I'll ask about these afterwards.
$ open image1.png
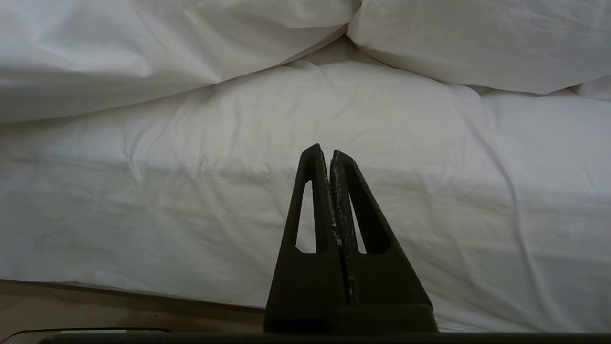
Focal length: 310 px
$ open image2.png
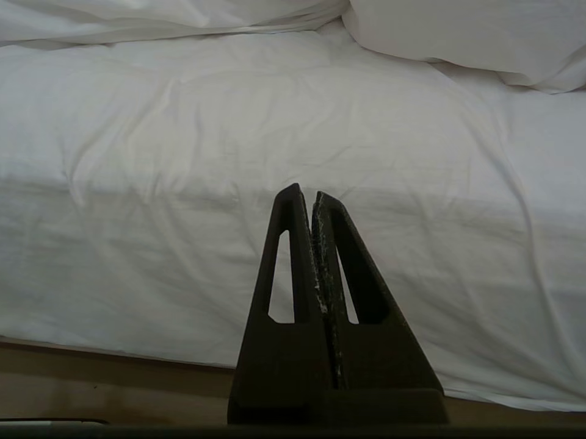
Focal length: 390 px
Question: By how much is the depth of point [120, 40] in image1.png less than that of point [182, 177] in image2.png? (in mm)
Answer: 59

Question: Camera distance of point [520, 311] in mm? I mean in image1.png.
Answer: 328

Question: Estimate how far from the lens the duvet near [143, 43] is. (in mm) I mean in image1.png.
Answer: 258

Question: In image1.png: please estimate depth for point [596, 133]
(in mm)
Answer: 292

